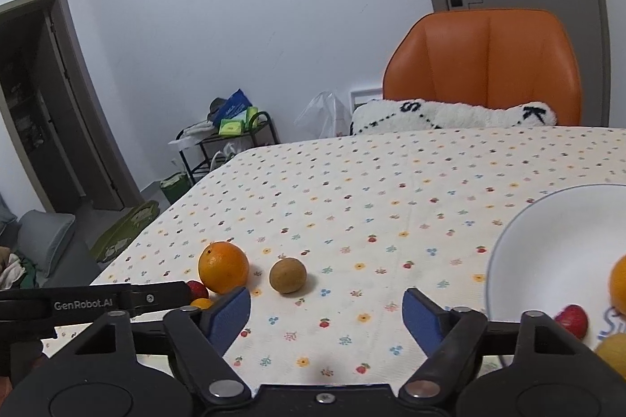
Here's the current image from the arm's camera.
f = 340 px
The plate at (x=556, y=255) is the destination. Which way should the large orange at (x=222, y=263) be pushed: left or right? right
In terms of the image's left and right, which way does the brown round fruit at (x=287, y=277) go to reach the plate at (x=556, y=255)? right
Based on the image, is the brown round fruit at (x=287, y=277) more than 66 mm across? no
